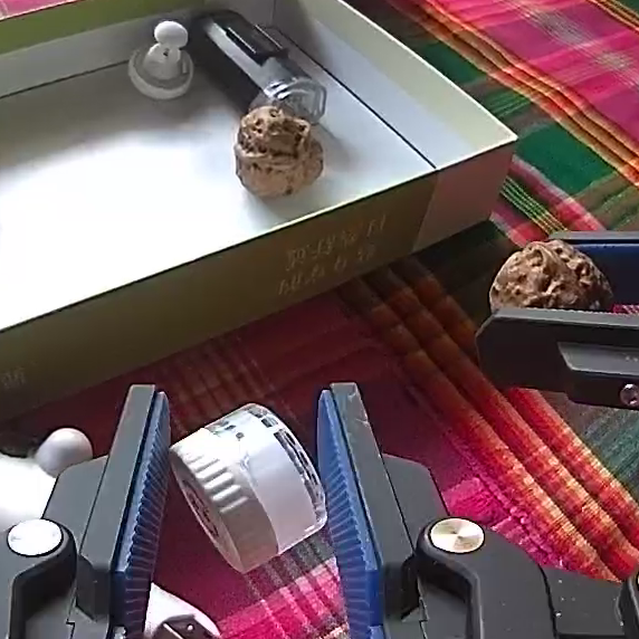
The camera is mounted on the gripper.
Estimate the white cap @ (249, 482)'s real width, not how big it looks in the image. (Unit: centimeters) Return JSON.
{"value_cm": 2.1}
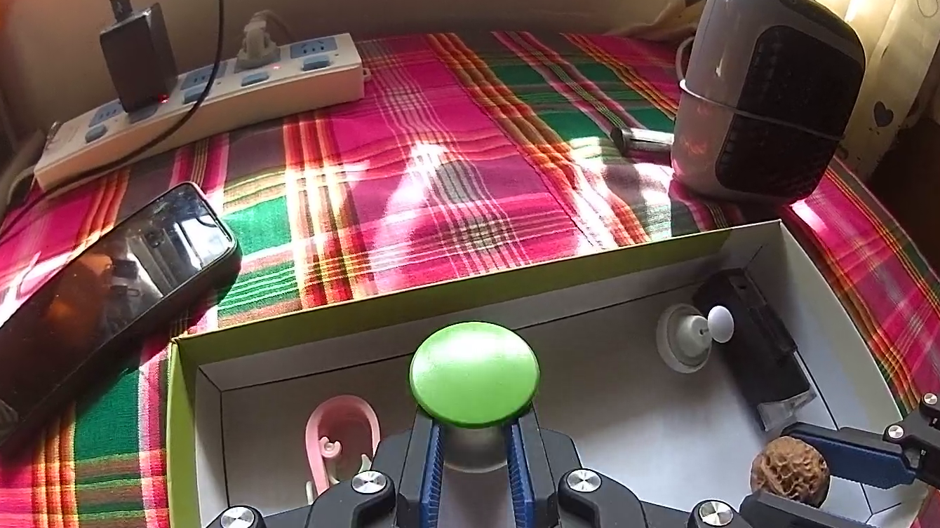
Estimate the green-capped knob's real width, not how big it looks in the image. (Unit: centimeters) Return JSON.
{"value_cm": 3.3}
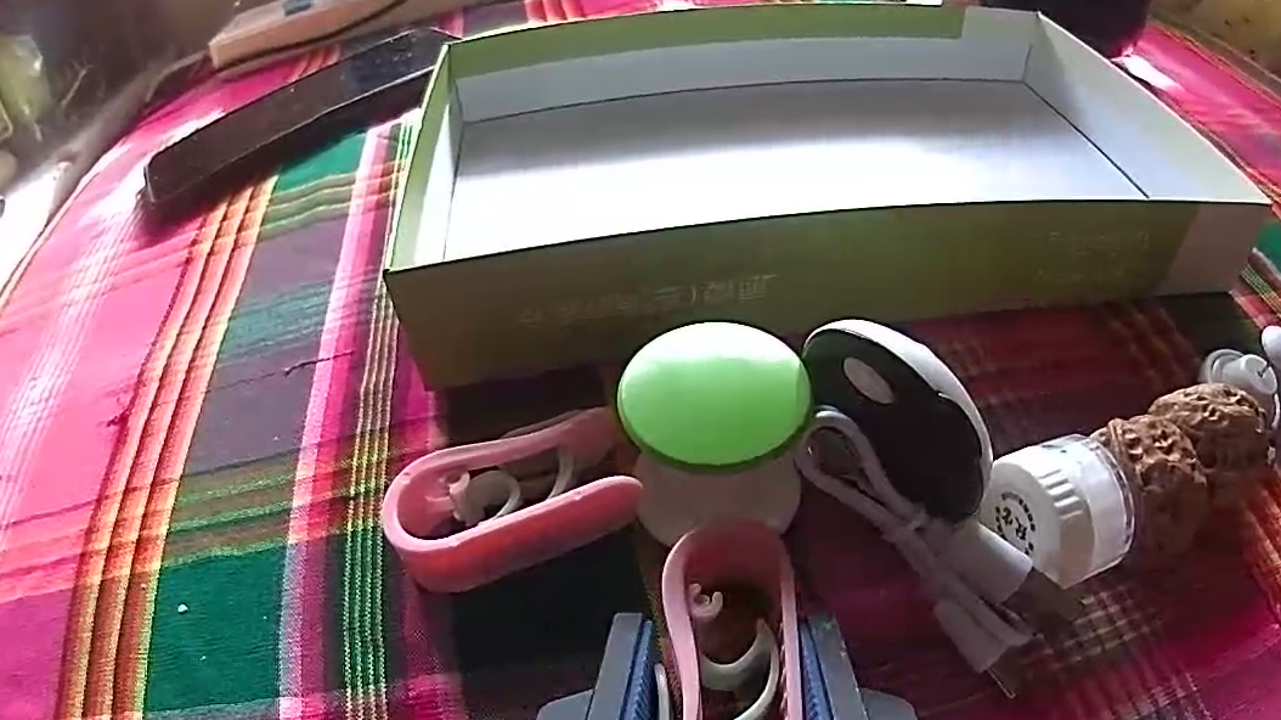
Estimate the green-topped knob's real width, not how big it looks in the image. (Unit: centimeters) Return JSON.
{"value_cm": 3.3}
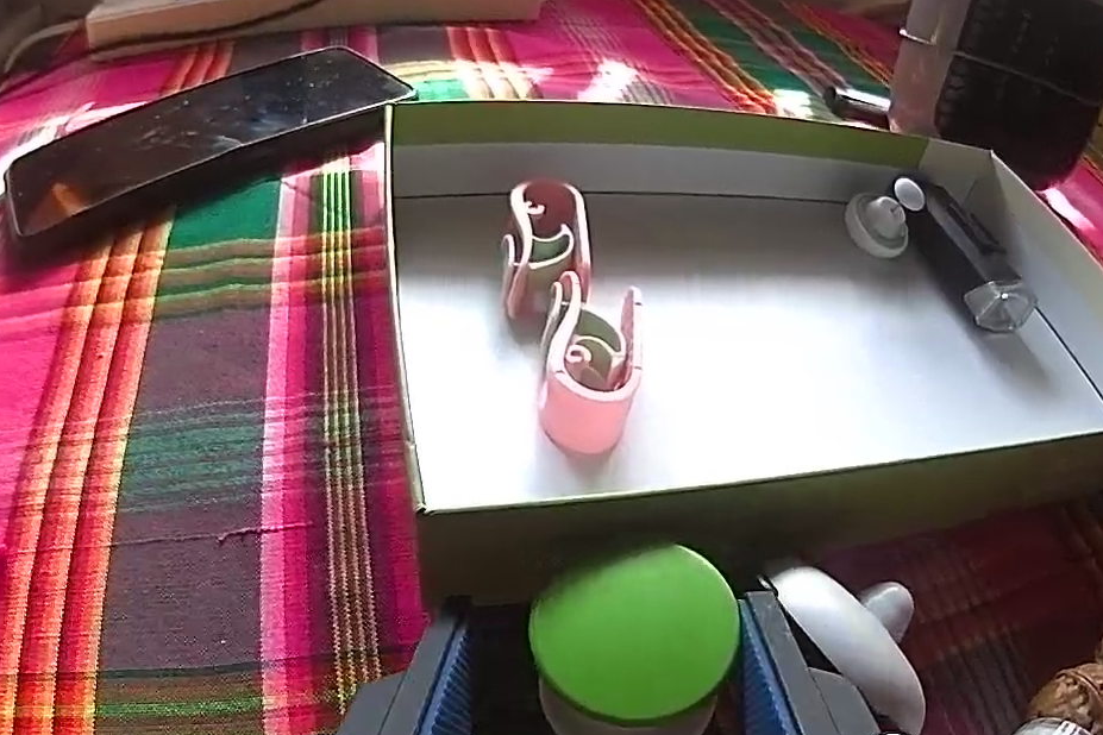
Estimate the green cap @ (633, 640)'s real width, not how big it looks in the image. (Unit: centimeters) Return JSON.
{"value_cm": 3.3}
